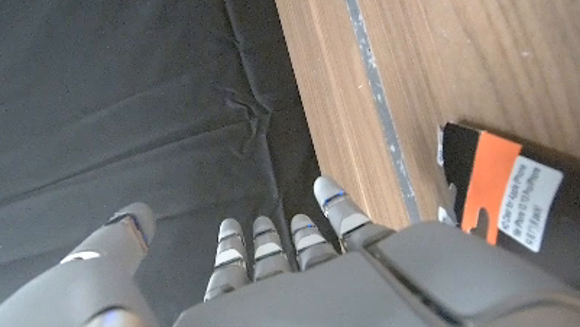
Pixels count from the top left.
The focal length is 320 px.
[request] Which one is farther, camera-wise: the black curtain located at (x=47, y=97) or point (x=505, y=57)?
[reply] the black curtain located at (x=47, y=97)
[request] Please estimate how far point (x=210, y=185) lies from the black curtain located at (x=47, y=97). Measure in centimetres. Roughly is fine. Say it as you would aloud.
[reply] thirty-four centimetres
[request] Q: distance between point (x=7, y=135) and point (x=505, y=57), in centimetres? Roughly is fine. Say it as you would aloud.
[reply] sixty-nine centimetres
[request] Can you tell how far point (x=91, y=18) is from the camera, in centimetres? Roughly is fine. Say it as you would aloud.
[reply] fifty-six centimetres
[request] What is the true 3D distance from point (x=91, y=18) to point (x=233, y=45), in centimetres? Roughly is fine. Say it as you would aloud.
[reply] twenty-seven centimetres
